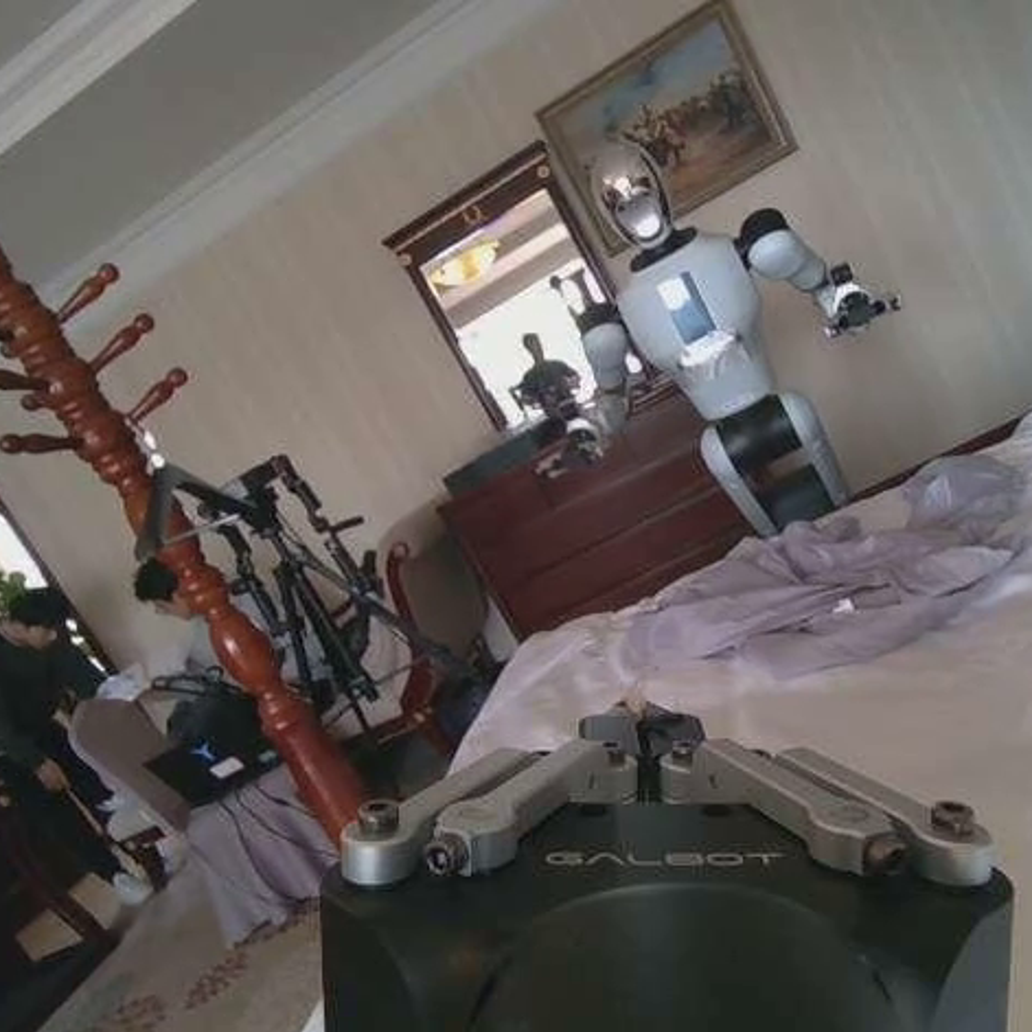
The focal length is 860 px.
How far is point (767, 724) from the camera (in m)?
0.988
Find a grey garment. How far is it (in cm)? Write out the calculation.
Position in the image: (805, 601)
Edges: (648, 665), (1011, 516)
Size in the image = sqrt((1011 - 648)^2 + (665 - 516)^2) = 392 px
Physical size ≈ 55.9 cm
Distance from the camera = focal length * physical size / size in the image = 860 * 55.9 / 392 = 122.6 cm
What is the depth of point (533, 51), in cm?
325.0
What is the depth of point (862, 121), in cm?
315.2
